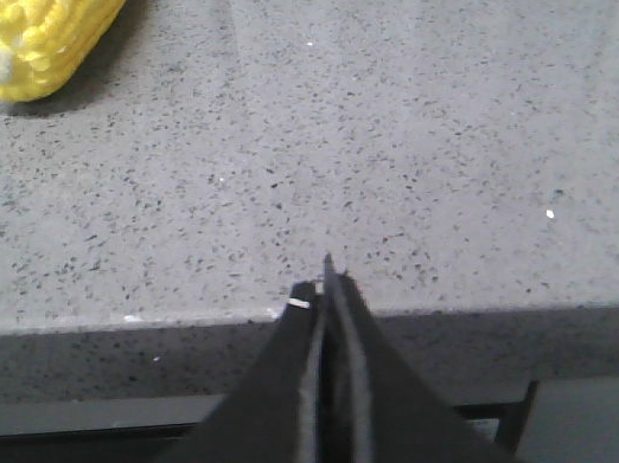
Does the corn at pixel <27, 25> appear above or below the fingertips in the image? Above
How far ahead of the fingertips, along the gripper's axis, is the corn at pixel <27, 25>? 13.7 cm
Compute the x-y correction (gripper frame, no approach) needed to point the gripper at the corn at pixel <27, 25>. Left by 11.7 cm; up by 4.1 cm
